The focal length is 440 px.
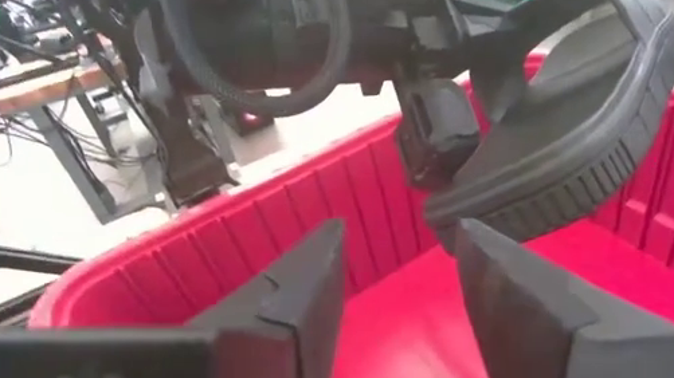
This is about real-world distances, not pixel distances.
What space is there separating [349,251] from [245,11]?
13.25 inches

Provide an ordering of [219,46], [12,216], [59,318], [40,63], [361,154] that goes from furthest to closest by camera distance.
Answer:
[12,216]
[40,63]
[361,154]
[59,318]
[219,46]

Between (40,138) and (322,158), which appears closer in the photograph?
(322,158)

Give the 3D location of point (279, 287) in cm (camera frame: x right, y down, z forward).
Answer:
(-0.9, 1.6, 7.1)

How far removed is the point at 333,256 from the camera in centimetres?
8.4

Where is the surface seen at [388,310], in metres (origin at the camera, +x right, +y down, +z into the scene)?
(0.061, 0.141, 0.509)

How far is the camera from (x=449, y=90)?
0.200 meters

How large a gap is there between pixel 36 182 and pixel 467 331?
2.849m

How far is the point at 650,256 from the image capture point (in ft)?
1.537

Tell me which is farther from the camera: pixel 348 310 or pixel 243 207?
pixel 348 310

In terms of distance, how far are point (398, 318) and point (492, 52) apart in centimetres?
33.2

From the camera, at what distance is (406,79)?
0.231m

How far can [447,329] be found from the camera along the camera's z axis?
1.569ft

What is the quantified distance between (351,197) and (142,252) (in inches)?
7.95

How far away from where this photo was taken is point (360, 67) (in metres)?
0.229

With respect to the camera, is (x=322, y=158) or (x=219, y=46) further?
(x=322, y=158)

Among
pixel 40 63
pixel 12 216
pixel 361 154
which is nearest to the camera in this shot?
pixel 361 154

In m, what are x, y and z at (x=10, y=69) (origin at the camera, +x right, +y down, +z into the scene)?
(-1.238, -0.458, 1.702)

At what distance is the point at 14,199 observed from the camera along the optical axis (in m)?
2.525

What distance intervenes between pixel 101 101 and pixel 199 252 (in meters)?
3.168

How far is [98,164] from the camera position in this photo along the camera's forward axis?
2385 mm

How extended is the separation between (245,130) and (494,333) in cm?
278.2

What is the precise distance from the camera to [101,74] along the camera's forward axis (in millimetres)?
1598
